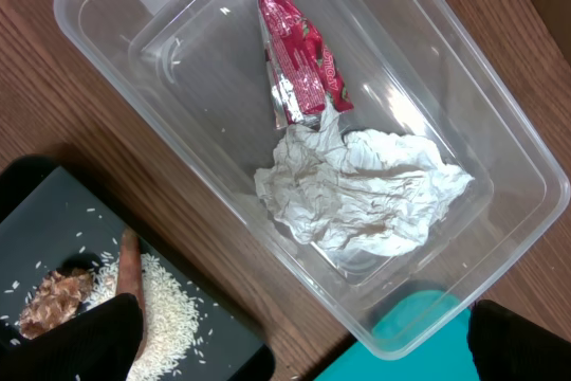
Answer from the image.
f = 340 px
Prompt: Estimate the distance from the fingertips to the red wrapper. In cm, please. Roughly is fine.
Response: 21 cm

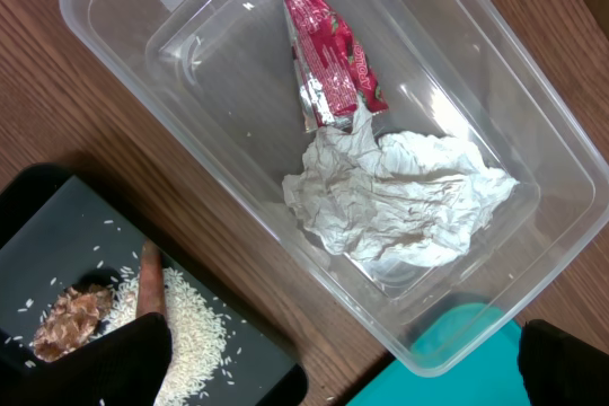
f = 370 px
Prompt: Estimate the distance from the fingertips to the red wrapper. In cm, please. Roughly is fine.
Response: 22 cm

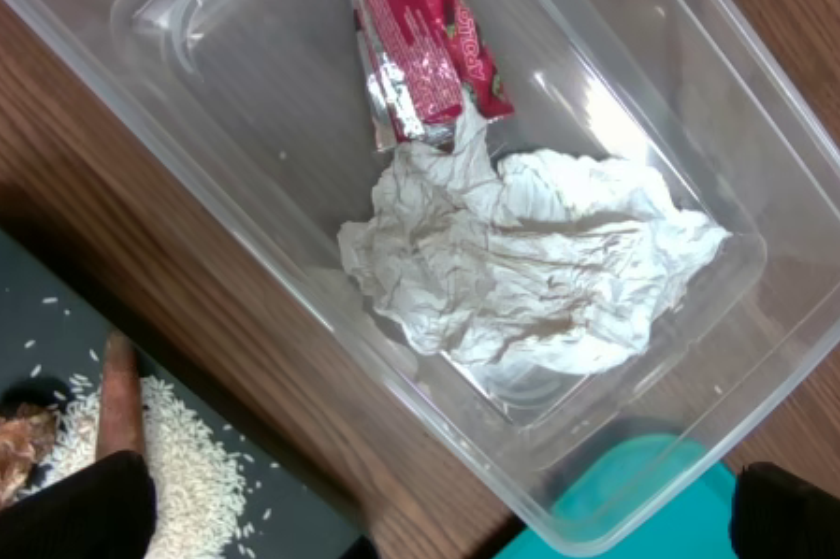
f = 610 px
Prompt: Estimate the distance from the fingertips to the red wrapper. In cm, please. Roughly is fine.
Response: 22 cm

